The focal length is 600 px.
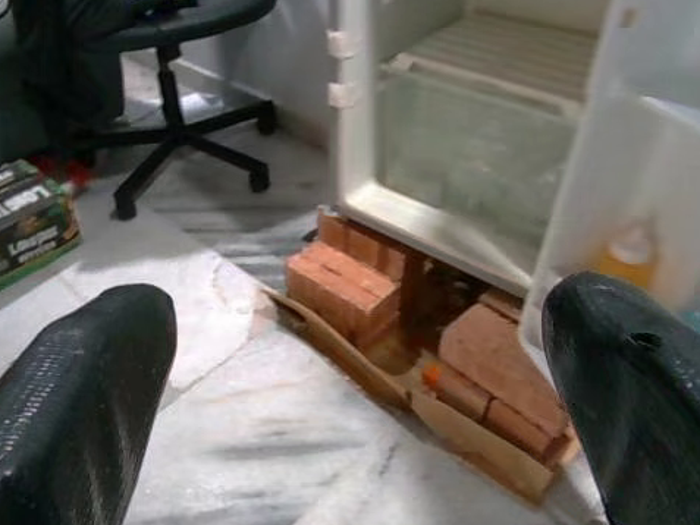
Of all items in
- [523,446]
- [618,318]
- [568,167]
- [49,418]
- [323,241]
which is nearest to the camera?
[49,418]

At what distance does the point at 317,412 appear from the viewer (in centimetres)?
93.8

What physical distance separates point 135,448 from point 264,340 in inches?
38.89

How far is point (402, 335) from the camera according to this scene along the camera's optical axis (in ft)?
3.42

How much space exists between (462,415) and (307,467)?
24.0cm

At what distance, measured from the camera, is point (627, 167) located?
558 mm

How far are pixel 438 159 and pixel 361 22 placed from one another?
231 millimetres

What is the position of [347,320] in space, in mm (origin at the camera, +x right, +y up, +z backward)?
(-7, -96, -984)

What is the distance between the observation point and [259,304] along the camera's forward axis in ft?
3.70

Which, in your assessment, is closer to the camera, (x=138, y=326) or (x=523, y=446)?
(x=138, y=326)

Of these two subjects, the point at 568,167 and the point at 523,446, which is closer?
the point at 568,167

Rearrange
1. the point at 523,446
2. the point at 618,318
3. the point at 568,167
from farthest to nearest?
the point at 523,446 > the point at 568,167 > the point at 618,318

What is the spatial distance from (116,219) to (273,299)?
50.2 centimetres

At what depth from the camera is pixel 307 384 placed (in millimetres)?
979

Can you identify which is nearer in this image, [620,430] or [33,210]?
[620,430]

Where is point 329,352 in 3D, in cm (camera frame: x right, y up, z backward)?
(-3.7, -15.6, -102.3)

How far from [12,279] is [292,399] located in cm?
65.5

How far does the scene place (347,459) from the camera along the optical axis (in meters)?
0.88

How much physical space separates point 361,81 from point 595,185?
1.433 feet

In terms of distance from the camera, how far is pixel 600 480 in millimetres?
84

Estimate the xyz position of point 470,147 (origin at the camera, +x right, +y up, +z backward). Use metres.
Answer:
(0.175, 0.169, -0.885)

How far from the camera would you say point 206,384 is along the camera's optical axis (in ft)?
3.21

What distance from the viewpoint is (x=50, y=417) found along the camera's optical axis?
0.06 m
